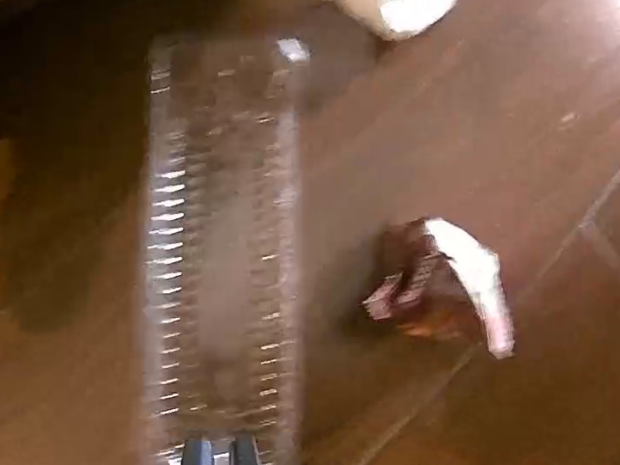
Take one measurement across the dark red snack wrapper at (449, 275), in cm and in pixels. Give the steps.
Actual size ≈ 4.5 cm
Edges: (433, 339), (461, 229)
Apparent size = √((461 - 433)² + (339 - 229)²) = 114 px
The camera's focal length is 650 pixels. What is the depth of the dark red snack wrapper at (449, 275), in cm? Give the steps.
Depth = focal length · actual size / apparent size = 650 · 4.5 / 114 = 25.7 cm
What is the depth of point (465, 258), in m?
0.23
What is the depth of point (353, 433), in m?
0.24
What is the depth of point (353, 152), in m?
0.26
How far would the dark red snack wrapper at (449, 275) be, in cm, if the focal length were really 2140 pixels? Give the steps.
Depth = focal length · actual size / apparent size = 2140 · 4.5 / 114 = 84.5 cm
